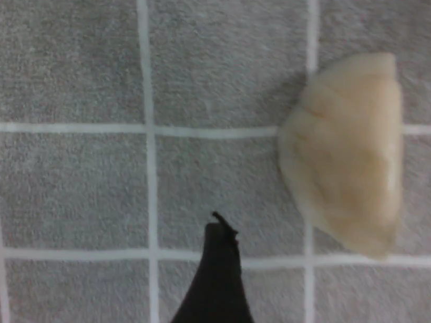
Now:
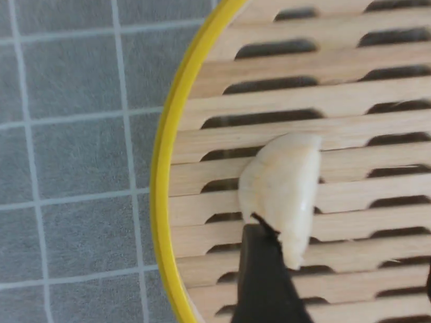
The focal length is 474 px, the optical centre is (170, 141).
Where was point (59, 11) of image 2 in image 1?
out of view
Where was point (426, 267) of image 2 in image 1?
on the gripper
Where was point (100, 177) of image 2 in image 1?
out of view
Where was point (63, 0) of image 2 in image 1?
out of view
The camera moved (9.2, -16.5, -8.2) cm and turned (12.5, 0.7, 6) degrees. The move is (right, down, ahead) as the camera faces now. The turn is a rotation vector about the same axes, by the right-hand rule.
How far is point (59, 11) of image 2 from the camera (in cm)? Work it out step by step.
Same point in image 1: out of view, so can't triangulate
Estimated depth ≈ 20.8 cm
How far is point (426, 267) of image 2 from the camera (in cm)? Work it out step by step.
Same point in image 1: it moves with the camera, so can't triangulate
Estimated depth ≈ 10.9 cm
